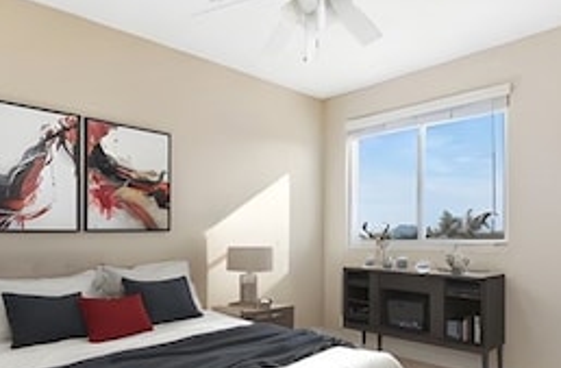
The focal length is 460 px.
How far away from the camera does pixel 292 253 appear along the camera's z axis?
4.95m

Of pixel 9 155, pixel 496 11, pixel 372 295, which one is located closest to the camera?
pixel 9 155

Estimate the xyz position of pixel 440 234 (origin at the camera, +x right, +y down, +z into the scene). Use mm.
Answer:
(1427, 524, 4509)

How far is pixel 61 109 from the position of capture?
10.6 ft

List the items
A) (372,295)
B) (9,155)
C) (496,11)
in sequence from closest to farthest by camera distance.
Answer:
(9,155), (496,11), (372,295)

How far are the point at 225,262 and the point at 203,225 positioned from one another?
1.37ft

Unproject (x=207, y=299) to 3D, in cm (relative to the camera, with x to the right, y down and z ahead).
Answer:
(-70, 107, 401)

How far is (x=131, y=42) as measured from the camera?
3712mm

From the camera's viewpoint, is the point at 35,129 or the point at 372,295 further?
the point at 372,295

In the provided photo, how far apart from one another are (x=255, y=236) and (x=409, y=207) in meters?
1.54

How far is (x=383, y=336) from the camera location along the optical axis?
4549mm

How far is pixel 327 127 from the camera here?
548cm

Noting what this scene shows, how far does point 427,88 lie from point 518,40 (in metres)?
0.77

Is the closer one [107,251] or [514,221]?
[107,251]

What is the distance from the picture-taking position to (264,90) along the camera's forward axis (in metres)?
4.83

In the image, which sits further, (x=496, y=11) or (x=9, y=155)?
(x=496, y=11)

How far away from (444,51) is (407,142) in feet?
3.04

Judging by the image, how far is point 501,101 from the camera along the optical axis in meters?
4.18

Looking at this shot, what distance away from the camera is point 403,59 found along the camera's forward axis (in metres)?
4.43

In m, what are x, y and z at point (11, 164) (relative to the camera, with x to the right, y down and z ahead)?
(-1.81, -0.11, 2.90)

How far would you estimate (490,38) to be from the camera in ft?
13.3

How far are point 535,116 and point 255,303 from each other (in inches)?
106

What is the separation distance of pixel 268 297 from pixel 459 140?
7.52ft
